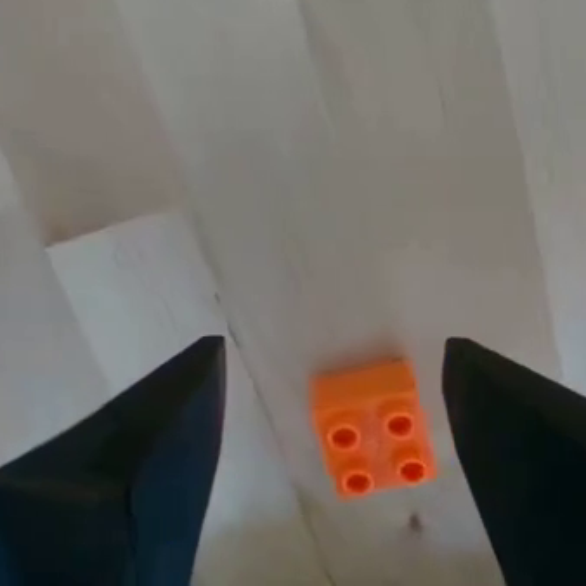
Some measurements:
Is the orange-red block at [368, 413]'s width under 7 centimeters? yes
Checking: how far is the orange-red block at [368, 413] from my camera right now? about 17.2 centimeters
